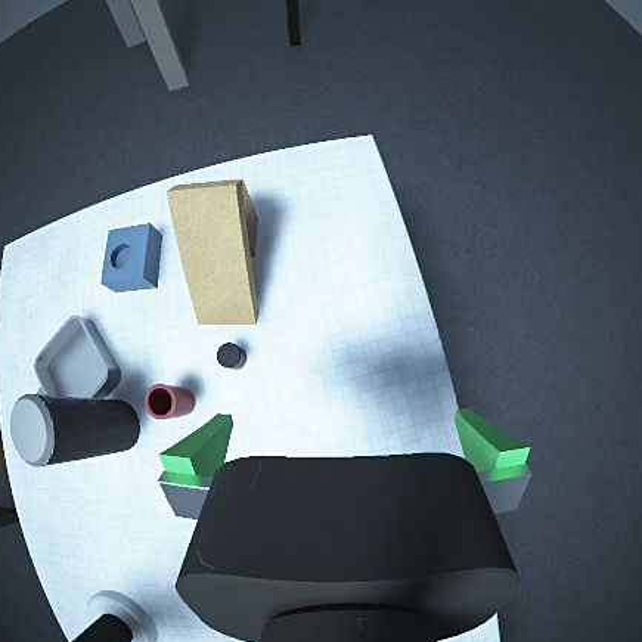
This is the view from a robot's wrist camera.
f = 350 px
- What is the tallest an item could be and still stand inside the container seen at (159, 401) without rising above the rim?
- 4.5 centimeters
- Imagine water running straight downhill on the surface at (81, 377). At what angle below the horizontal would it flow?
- 0 degrees
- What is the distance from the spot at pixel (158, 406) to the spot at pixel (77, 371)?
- 13.2 centimeters
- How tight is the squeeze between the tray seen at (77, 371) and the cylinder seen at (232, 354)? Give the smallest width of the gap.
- 11.9 centimeters
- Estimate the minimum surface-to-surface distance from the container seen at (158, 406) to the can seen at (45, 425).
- 3.7 centimeters
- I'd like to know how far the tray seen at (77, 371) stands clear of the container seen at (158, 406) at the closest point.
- 6.3 centimeters
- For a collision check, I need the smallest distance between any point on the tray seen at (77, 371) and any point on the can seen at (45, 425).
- 0.8 centimeters
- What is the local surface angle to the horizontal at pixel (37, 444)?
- 1 degree
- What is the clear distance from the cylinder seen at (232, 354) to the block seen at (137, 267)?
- 10.5 centimeters
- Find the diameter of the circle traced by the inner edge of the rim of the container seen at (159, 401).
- 2.3 centimeters
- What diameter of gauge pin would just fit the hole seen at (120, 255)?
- 2.7 centimeters
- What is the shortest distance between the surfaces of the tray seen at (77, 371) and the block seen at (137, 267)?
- 4.4 centimeters
